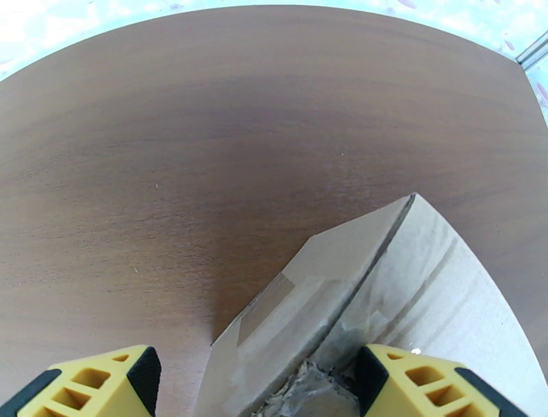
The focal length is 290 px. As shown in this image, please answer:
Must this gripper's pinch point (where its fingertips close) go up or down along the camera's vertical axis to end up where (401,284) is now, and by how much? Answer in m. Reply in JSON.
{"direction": "up", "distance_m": 0.026}

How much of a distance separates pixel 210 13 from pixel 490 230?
0.428 metres

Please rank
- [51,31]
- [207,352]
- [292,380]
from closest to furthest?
[292,380]
[207,352]
[51,31]

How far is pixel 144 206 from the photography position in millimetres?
240

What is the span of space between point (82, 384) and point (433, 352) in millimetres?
117

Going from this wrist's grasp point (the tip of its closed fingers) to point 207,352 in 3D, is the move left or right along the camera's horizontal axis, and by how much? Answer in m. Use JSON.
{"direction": "left", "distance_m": 0.048}

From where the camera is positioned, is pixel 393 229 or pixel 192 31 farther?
pixel 192 31

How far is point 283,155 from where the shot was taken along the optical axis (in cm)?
25.4

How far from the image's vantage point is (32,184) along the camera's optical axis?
0.234 m

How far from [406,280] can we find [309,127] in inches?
8.03

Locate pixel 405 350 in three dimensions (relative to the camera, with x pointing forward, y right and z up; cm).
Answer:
(8.2, 5.0, -4.6)

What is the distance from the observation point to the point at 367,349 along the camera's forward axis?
8.2 centimetres

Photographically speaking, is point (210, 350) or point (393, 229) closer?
point (393, 229)

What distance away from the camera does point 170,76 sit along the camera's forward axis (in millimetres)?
259

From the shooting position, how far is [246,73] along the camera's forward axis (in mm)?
264

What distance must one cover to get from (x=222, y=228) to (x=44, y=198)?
19.5cm

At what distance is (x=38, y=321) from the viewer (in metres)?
0.215

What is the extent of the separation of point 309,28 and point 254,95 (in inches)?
4.82

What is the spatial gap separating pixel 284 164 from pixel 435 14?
15.87 inches

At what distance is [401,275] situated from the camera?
0.084 meters

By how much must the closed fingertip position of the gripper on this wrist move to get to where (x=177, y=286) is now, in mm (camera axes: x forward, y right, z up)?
(142, -72, -11)

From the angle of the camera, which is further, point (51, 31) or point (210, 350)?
point (51, 31)

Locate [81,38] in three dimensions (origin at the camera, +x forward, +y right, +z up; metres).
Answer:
(0.280, -0.250, 0.248)

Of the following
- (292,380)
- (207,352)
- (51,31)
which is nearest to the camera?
(292,380)

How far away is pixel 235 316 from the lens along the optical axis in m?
0.232

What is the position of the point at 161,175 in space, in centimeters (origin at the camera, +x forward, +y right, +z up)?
(24.4, -8.8, 3.5)

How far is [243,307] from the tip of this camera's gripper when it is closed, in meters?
0.147
